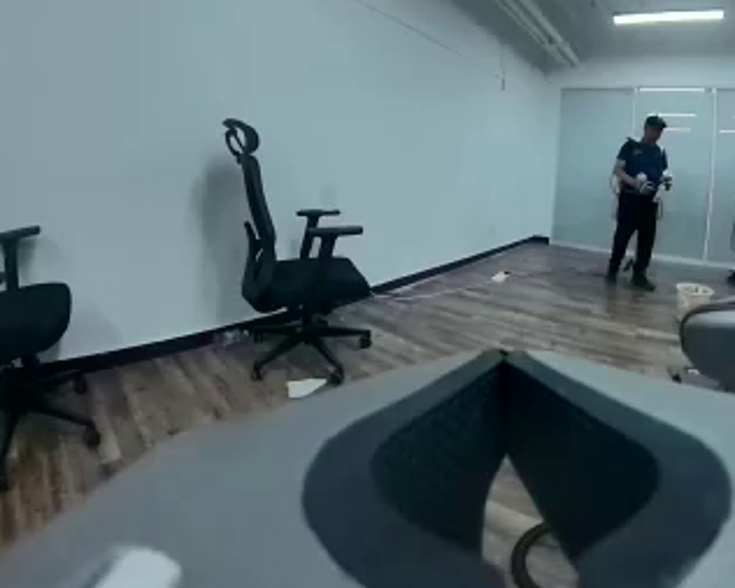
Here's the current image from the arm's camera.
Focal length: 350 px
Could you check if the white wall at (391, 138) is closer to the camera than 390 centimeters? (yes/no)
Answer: Yes
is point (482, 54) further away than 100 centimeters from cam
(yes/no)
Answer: Yes
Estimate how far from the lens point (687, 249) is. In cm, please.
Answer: Depth: 329.3 centimeters.
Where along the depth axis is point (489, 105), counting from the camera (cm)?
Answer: 318.0 centimeters, roughly.
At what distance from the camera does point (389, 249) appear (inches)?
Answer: 112.7 inches, roughly.
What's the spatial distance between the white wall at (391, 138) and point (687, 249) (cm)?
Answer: 403.3 centimeters or so.
